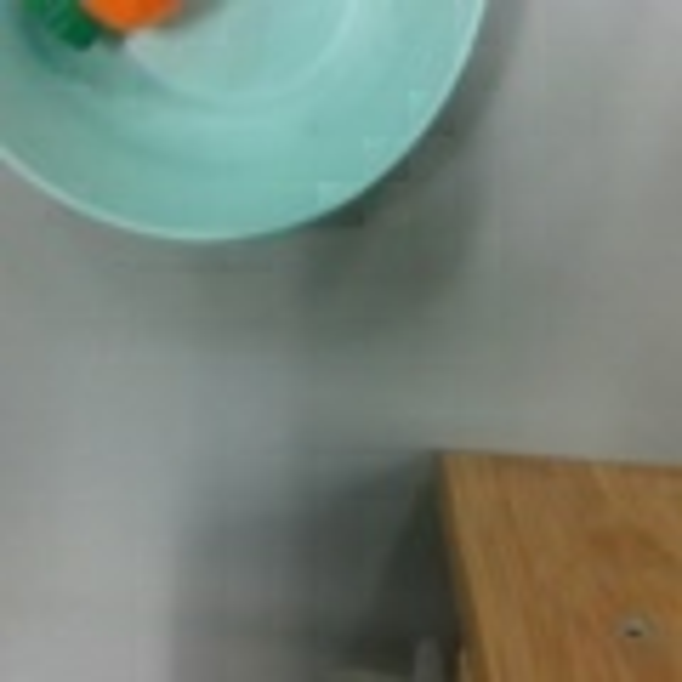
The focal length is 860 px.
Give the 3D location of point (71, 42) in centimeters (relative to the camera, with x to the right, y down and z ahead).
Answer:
(-7.7, -8.4, 22.7)

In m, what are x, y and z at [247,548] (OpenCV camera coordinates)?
(-0.041, 0.061, 0.291)

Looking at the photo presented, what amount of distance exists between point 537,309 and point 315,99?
3.58 inches

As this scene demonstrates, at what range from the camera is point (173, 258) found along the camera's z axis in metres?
0.26

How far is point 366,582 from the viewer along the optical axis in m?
0.29

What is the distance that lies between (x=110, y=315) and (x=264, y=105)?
0.08 m

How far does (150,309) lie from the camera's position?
264 millimetres

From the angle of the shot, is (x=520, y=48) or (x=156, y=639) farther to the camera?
(x=156, y=639)

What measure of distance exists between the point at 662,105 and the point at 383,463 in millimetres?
135

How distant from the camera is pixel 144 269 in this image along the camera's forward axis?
26.0 centimetres

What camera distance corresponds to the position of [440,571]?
0.29 m

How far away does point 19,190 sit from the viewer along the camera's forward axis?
253mm

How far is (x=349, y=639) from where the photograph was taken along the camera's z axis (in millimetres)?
302

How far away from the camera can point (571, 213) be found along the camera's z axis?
255 millimetres

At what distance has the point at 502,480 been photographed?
264mm

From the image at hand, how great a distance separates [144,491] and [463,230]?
134 mm

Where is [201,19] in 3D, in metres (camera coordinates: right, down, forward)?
(-0.045, -0.094, 0.234)

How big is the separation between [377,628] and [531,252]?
14.0cm

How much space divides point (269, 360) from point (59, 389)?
6.7 centimetres
